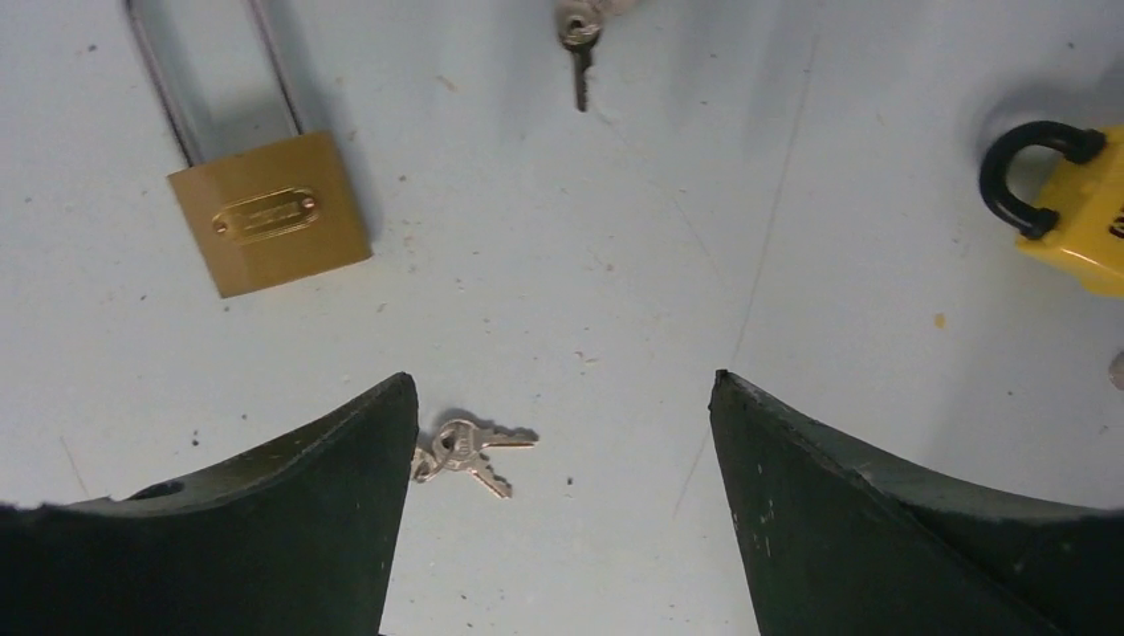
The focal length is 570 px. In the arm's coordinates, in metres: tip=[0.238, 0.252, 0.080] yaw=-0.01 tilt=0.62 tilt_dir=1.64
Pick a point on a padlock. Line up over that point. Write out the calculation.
Padlock: at (1071, 225)
Where the gripper would land: (576, 318)
Error right in the image ~ 0.156 m
Error up in the image ~ 0.039 m
Image right, in the arm's axes = (cos(yaw), sin(yaw)) = (cos(-0.01), sin(-0.01)) = (1.000, -0.010)
Image up, in the arm's axes = (-sin(yaw), cos(yaw)) = (0.010, 1.000)
Move = error right * image right + error up * image up = 0.156 * (1.000, -0.010) + 0.039 * (0.010, 1.000) = (0.156, 0.037) m
New position = tip + move = (0.238, 0.252) + (0.156, 0.037) = (0.394, 0.289) m
Distance to move = sqrt(0.156**2 + 0.037**2) = 0.160 m
Already lined up (within 0.02 m)? 0.160 >= 0.02, so no
